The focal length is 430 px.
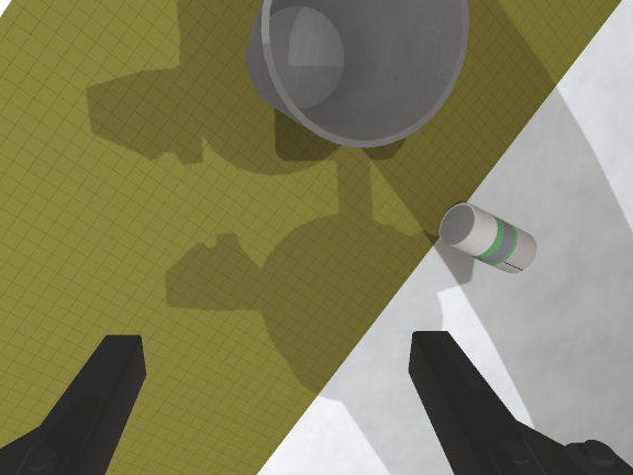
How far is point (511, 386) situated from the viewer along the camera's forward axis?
1.326 feet

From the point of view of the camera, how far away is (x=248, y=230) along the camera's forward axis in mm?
279

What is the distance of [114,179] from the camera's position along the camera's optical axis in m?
0.242

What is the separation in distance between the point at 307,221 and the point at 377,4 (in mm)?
134

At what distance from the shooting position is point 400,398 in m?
0.364

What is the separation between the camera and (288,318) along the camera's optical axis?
1.008 ft

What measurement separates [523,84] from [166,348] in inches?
12.17

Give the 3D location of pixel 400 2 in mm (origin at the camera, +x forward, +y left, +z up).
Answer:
(210, -40, 112)

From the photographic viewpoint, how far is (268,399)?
0.320 metres

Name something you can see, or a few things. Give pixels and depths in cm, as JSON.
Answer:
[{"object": "battery", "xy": [487, 239], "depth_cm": 30.6}, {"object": "cup", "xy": [359, 47], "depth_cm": 25.1}]

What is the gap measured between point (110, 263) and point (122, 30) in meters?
0.133

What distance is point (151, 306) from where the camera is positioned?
270 mm

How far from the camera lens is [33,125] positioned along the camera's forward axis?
22.1 cm

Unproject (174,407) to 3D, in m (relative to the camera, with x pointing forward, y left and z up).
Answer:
(0.295, 0.099, -0.118)
